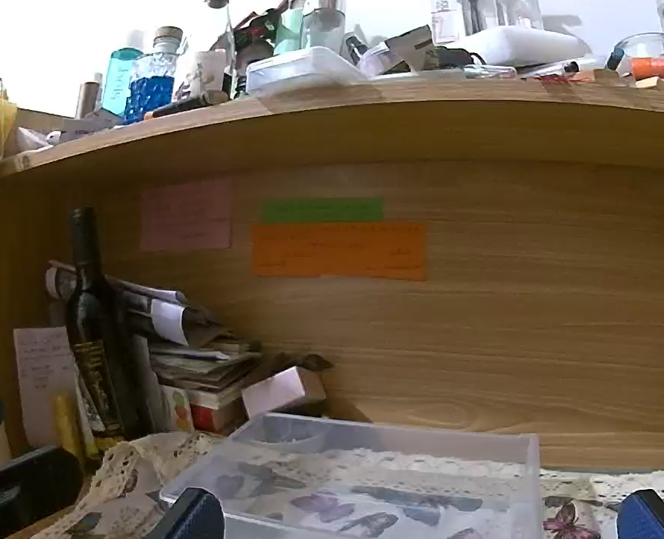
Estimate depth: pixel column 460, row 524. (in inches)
About 13.3 in

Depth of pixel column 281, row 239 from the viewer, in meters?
About 0.553 m

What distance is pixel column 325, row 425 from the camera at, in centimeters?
About 40.4 cm

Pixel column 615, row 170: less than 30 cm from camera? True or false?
False

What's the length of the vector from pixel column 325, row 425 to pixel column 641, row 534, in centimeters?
About 34.8 cm

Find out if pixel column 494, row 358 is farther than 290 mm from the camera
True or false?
True

